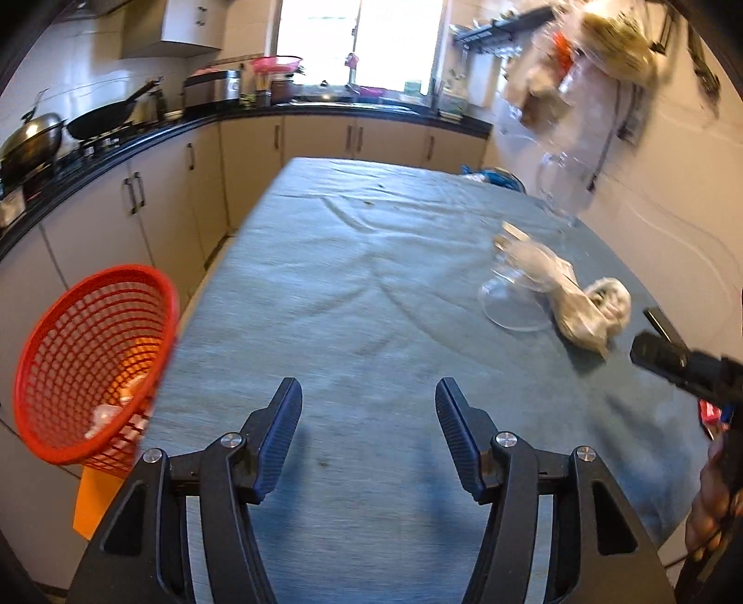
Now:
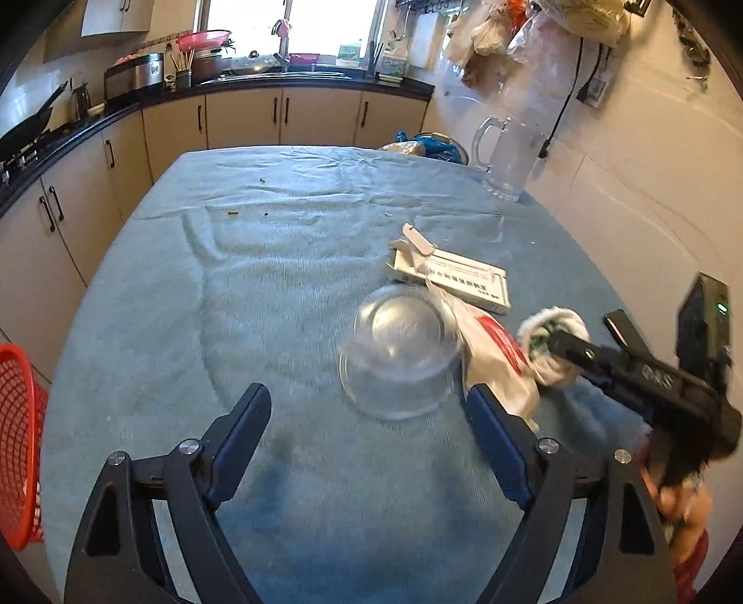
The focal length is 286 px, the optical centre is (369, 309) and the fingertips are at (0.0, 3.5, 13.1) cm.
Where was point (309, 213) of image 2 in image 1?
[428, 212]
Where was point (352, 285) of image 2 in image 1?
[474, 258]
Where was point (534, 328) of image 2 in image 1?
[592, 294]
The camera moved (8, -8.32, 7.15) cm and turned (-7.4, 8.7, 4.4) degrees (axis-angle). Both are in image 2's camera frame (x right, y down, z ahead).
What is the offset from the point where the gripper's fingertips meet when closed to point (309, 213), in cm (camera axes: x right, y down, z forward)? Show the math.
Same point in image 1: (428, 212)
Lens distortion: too large to triangulate
Depth by eye: about 29.5 cm
Right of the camera: about -6.5 cm
Down from the camera: about -10.5 cm
Offset = (right, down, depth) - fingertips = (-6.5, -10.5, 29.5) - (0.0, 3.5, 13.1) = (-6.5, -14.0, 16.4) cm
Between the fingers? no
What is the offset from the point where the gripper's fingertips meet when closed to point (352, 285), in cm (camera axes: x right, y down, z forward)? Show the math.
Same point in image 1: (474, 258)
Lens distortion: too large to triangulate
Depth by eye: about 23.4 cm
Right of the camera = (x - centre x) * depth / focal length = (352 - 369) * 23.4 / 286 = -1.4 cm
Down from the camera = (y - centre y) * depth / focal length = (285 - 309) * 23.4 / 286 = -2.0 cm
Offset = (right, down, depth) - fingertips = (-1.4, -2.0, 23.4) - (0.0, 3.5, 13.1) = (-1.4, -5.5, 10.3) cm
Between the fingers? no
